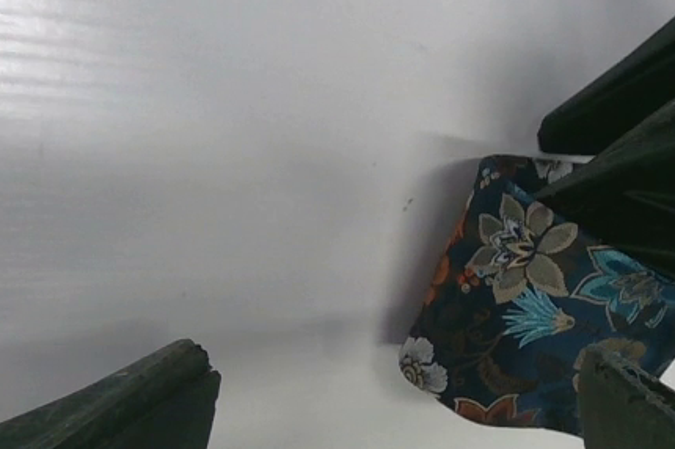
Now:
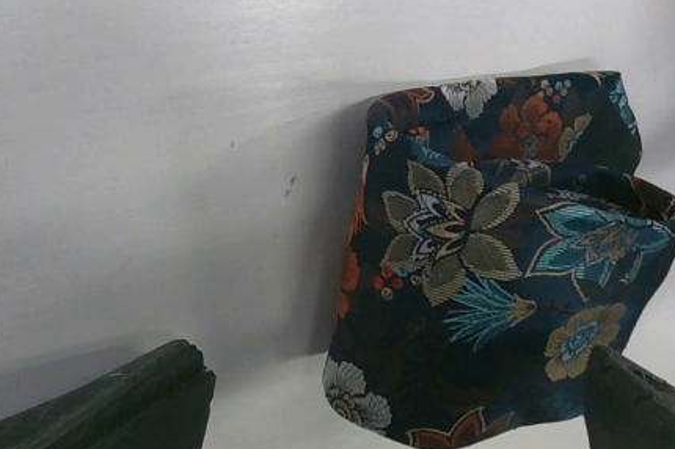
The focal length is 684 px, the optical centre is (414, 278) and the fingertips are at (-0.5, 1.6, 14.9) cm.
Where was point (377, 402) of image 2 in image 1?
[438, 371]
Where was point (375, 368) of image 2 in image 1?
[443, 344]
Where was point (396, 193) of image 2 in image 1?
[489, 216]
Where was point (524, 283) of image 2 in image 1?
[569, 302]
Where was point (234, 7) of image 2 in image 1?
[394, 74]
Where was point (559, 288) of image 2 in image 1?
[594, 314]
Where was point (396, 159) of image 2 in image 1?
[495, 192]
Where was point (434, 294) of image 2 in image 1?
[500, 294]
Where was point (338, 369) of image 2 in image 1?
[414, 343]
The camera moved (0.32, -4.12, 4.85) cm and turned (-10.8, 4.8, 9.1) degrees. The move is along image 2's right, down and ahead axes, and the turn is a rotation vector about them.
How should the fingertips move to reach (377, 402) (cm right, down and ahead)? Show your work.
Same point in image 1: (438, 371)
Lens distortion: small
Corrected for the turn = (438, 371) rotated by (10.8, -4.8, -9.1) degrees = (385, 242)
Shift in y = 242 - 402 = -160 px
Pixels from centre = 242 - 278 = -36 px
Depth = (focal length * move down - pixels from centre * move ahead) / shift = (684 * (-4.12) - (-36) * 4.85) / (-160) = (-2818.08 - (-174.6)) / (-160) = -2643.48 / (-160) = 16.5 cm
Right of the camera = (x - centre x) * depth / focal length = (377 - 414) * 16.5 / 684 = -0.9 cm
Down from the camera = (y - centre y) * depth / focal length = (402 - 278) * 16.5 / 684 = 3.0 cm
Offset = (right, down, depth) - fingertips = (-0.9, 3.0, 16.5) - (-0.5, 1.6, 14.9) = (-0.4, 1.4, 1.6) cm
Between the fingers? no
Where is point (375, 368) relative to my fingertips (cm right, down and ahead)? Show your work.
Same point in image 1: (443, 344)
Lens distortion: small
Corrected for the turn = (443, 344) rotated by (10.8, -4.8, -9.1) degrees = (386, 214)
Shift in y = 214 - 368 = -154 px
Pixels from centre = 214 - 278 = -64 px
Depth = (focal length * move down - pixels from centre * move ahead) / shift = (684 * (-4.12) - (-64) * 4.85) / (-154) = (-2818.08 - (-310.4)) / (-154) = -2507.68 / (-154) = 16.3 cm
Right of the camera = (x - centre x) * depth / focal length = (375 - 414) * 16.3 / 684 = -0.9 cm
Down from the camera = (y - centre y) * depth / focal length = (368 - 278) * 16.3 / 684 = 2.1 cm
Offset = (right, down, depth) - fingertips = (-0.9, 2.1, 16.3) - (-0.5, 1.6, 14.9) = (-0.4, 0.5, 1.4) cm
Between the fingers? maybe
